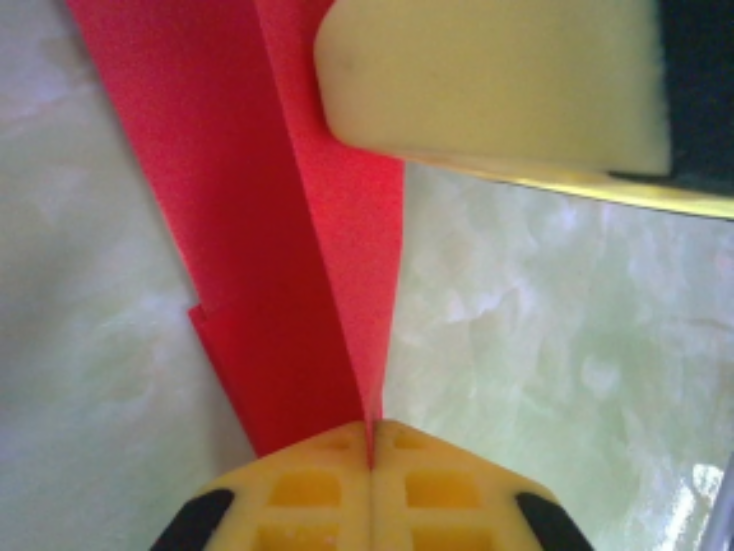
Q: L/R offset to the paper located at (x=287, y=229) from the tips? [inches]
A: Looks like 0.6 inches to the left.
